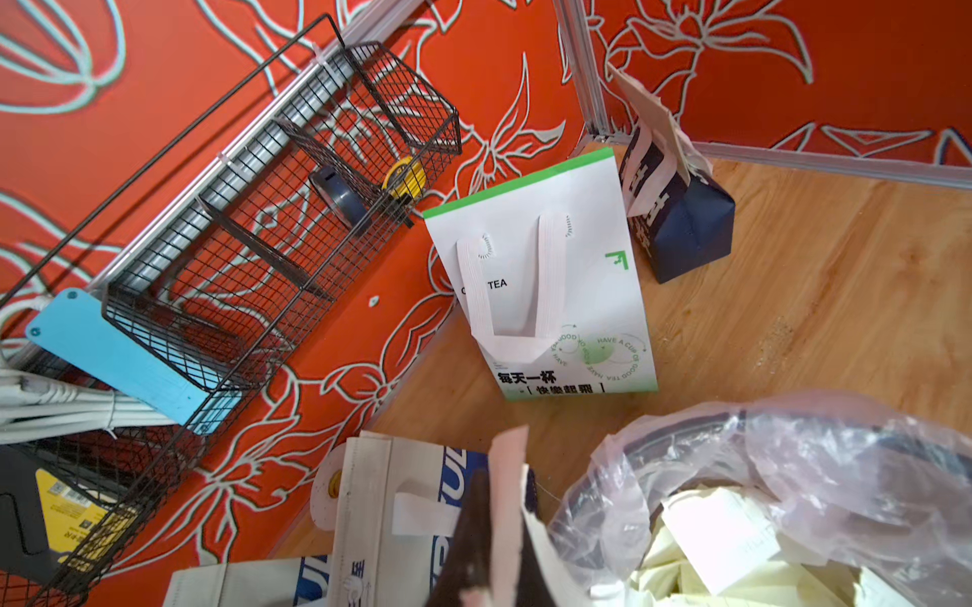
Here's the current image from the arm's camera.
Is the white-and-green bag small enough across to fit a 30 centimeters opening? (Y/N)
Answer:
Y
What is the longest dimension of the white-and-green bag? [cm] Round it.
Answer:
Probably 25 centimeters.
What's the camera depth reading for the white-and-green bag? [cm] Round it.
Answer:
It's about 34 centimeters away.
